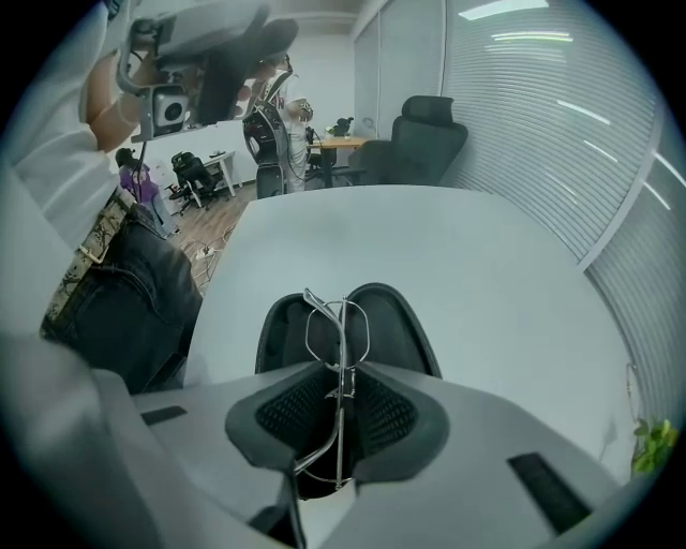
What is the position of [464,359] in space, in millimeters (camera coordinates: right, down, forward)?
(130, 86, 139)

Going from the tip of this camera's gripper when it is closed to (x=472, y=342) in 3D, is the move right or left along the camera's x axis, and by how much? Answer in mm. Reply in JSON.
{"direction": "right", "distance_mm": 155}

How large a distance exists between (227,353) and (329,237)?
0.732ft

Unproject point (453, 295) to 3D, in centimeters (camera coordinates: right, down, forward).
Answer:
(14.8, 2.2, 19.2)

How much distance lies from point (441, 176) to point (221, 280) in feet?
3.45

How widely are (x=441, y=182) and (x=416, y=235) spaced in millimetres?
950

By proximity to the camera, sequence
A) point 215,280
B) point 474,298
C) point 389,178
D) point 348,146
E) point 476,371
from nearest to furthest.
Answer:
point 476,371 → point 474,298 → point 215,280 → point 389,178 → point 348,146

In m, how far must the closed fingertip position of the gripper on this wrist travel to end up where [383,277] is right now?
0.14

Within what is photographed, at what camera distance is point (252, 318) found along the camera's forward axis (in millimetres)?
176

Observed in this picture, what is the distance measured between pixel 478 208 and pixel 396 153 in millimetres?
815

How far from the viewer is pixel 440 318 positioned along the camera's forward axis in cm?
17.2

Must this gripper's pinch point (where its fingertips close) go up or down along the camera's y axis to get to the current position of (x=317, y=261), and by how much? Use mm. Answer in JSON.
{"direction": "up", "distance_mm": 80}

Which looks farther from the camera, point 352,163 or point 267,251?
point 352,163

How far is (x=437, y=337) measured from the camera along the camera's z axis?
15.8 centimetres

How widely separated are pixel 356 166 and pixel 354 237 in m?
1.12

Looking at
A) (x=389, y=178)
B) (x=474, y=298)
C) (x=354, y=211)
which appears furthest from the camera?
(x=389, y=178)

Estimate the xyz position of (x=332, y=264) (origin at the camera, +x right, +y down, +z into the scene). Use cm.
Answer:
(-1.5, -2.1, 23.0)

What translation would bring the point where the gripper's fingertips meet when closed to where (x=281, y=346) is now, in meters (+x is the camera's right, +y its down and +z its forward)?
(-0.048, 0.007, 0.027)

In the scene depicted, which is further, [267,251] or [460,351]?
[267,251]

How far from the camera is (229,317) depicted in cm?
17.6

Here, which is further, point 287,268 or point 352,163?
point 352,163

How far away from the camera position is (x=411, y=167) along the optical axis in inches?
32.87

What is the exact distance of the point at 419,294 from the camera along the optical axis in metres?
0.20

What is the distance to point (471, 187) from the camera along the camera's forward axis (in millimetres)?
664

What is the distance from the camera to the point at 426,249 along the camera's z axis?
0.25 m

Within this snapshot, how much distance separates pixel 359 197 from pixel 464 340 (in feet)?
1.18

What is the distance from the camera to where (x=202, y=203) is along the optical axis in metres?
2.20
